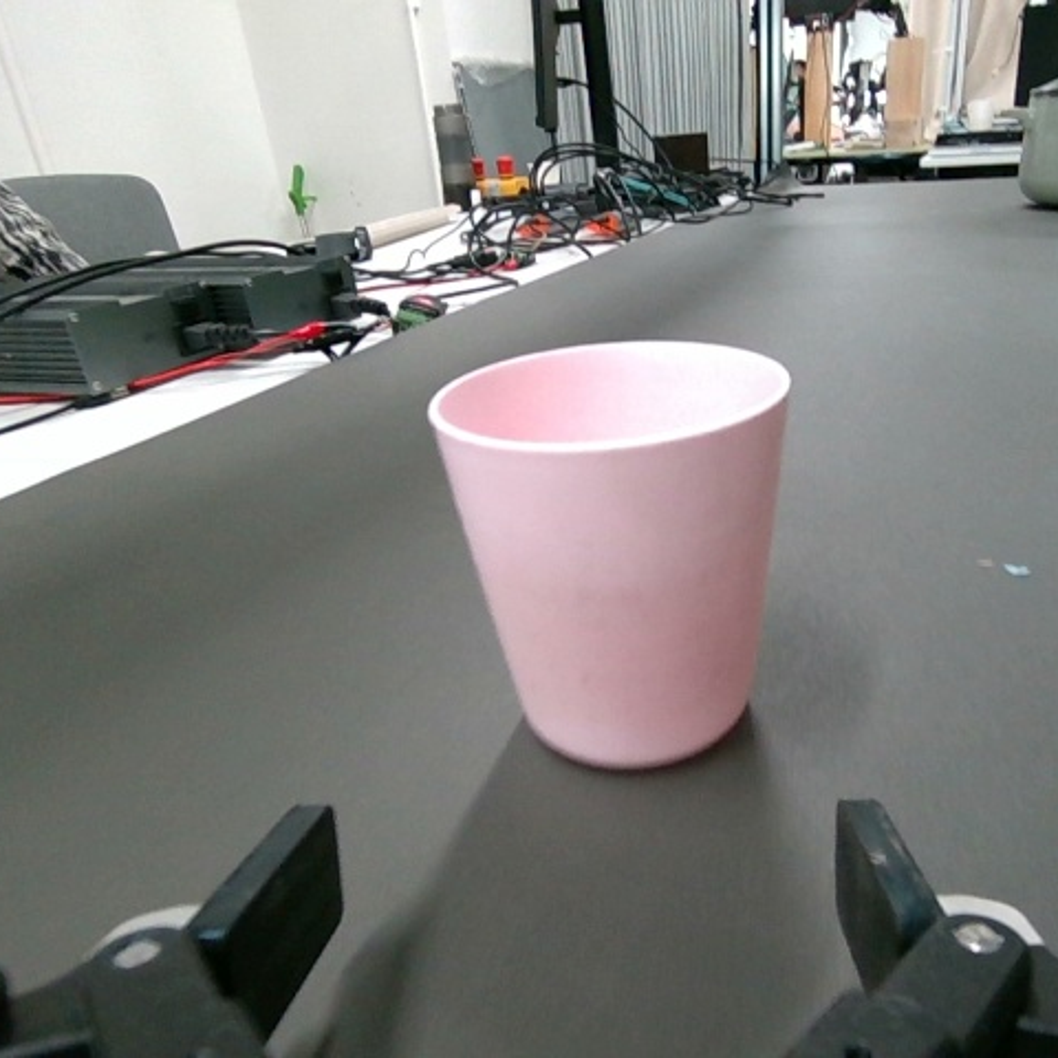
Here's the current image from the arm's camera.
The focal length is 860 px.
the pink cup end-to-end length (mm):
100
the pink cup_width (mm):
61
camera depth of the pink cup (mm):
148
